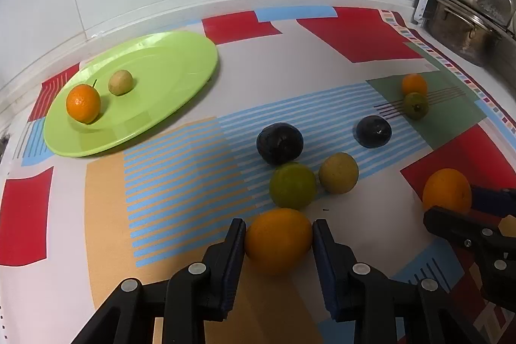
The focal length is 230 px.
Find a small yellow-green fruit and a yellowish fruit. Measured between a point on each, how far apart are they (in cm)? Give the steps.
Small yellow-green fruit: pixel (120, 82), depth ≈ 18.1 cm
Yellowish fruit: pixel (338, 173), depth ≈ 13.6 cm
Difference across the image ≈ 21.3 cm
Depth difference = 18.1 - 13.6 = 4.5 cm
Total distance = √(difference across the image² + depth difference²) = √(21.3² + 4.5²) = 21.8 cm
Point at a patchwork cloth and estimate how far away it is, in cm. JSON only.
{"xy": [357, 35], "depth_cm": 31.7}
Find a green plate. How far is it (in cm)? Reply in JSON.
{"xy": [160, 69], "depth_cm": 22.1}
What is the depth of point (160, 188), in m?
0.144
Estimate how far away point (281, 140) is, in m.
0.144
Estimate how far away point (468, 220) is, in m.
0.096
